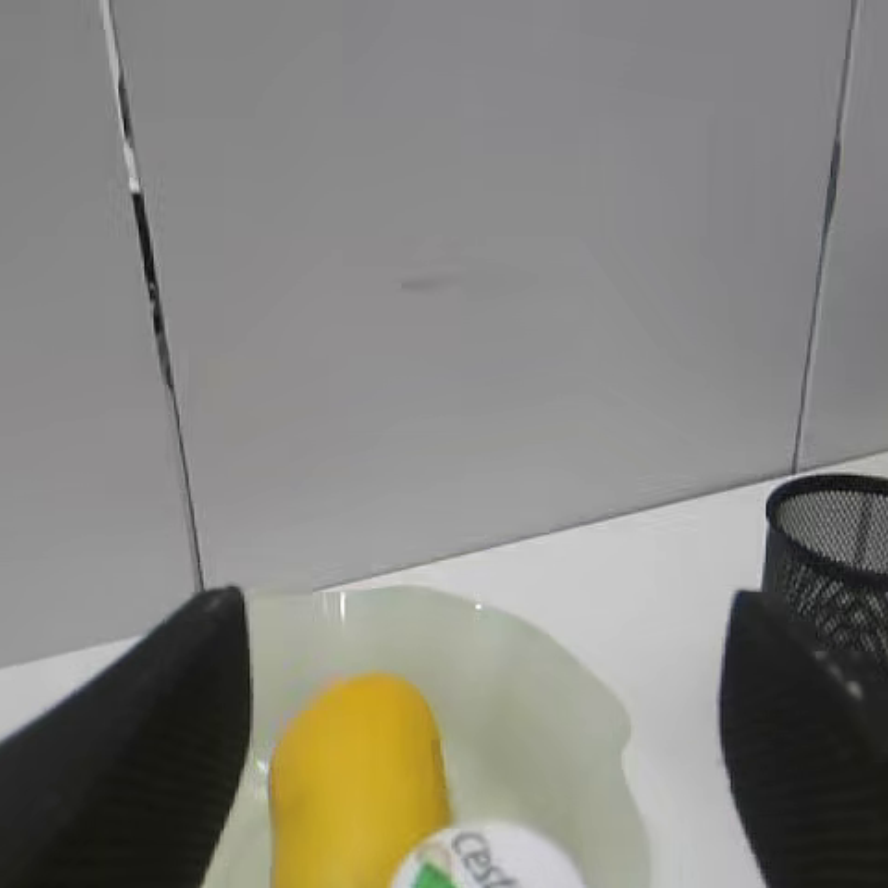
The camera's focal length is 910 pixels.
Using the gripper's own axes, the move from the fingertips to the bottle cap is 0.1 inches to the right, 1.6 inches down and 0.2 inches forward.
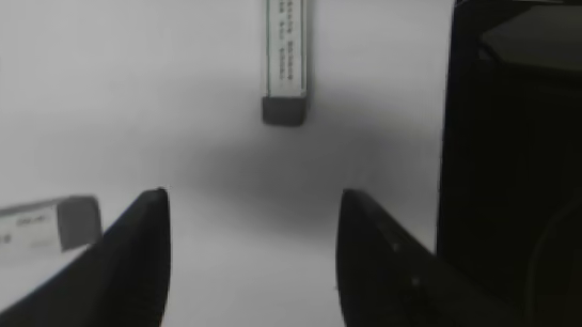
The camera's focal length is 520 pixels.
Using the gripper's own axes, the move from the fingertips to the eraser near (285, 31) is 0.5 inches to the right, 1.0 inches up and 3.0 inches forward.
